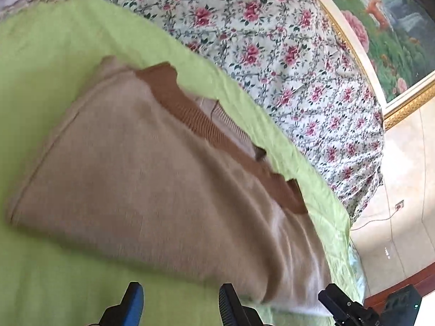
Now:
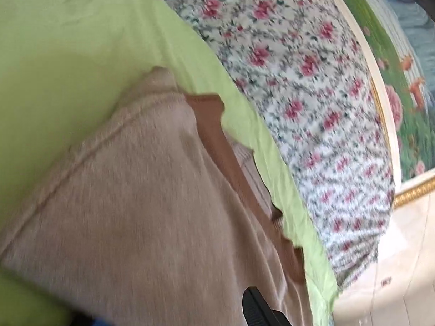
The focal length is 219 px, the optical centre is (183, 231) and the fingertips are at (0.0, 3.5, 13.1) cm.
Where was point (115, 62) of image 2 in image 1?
[69, 65]
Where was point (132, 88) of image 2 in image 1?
[89, 80]
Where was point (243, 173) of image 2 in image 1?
[213, 121]
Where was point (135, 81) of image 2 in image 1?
[90, 73]
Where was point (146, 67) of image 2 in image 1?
[97, 59]
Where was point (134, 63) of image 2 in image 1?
[86, 60]
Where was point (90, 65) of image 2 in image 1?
[48, 75]
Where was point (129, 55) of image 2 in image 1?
[80, 55]
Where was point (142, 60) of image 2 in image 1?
[92, 55]
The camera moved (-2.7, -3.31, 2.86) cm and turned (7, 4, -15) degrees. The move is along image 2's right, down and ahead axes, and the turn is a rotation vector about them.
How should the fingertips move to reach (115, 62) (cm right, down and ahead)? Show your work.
In image 1: (69, 65)
Lens distortion: too large to triangulate
Depth by eye ≈ 17.4 cm
Right of the camera ≈ -7.2 cm
Down from the camera ≈ -18.1 cm
Offset = (right, down, depth) - fingertips = (-7.2, -18.1, 17.4) - (0.0, 3.5, 13.1) = (-7.2, -21.6, 4.3) cm
Would closing now pinch that exact spot? no
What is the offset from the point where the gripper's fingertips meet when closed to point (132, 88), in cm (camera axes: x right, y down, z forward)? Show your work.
In image 1: (89, 80)
Lens distortion: too large to triangulate
Depth by eye ≈ 18.0 cm
Right of the camera ≈ -5.0 cm
Down from the camera ≈ -14.2 cm
Offset = (right, down, depth) - fingertips = (-5.0, -14.2, 18.0) - (0.0, 3.5, 13.1) = (-5.0, -17.7, 4.9) cm
Would closing now pinch that exact spot? no
